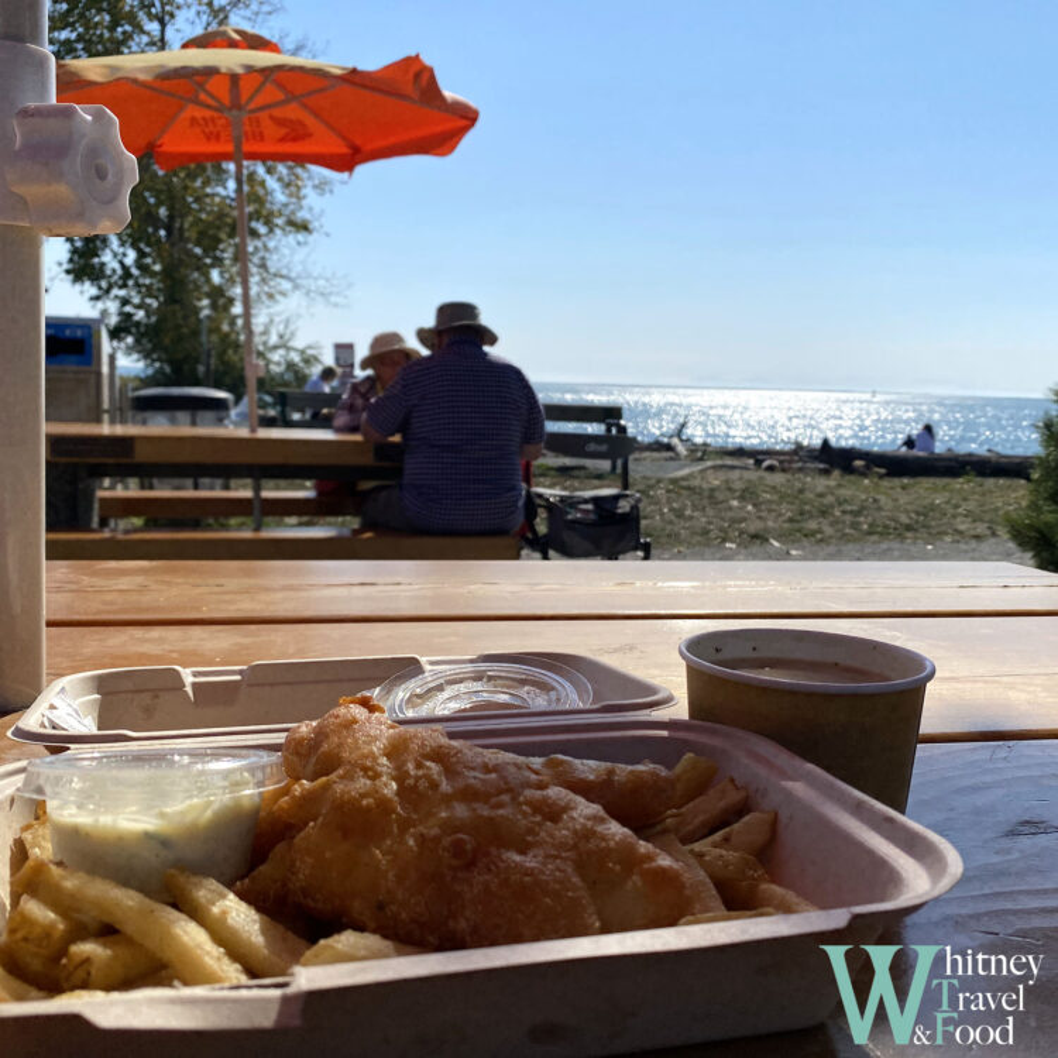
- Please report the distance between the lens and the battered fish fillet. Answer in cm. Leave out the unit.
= 37.3
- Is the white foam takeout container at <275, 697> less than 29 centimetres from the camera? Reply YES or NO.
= NO
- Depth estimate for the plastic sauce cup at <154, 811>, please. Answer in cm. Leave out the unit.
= 38.3
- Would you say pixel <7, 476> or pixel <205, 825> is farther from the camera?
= pixel <7, 476>
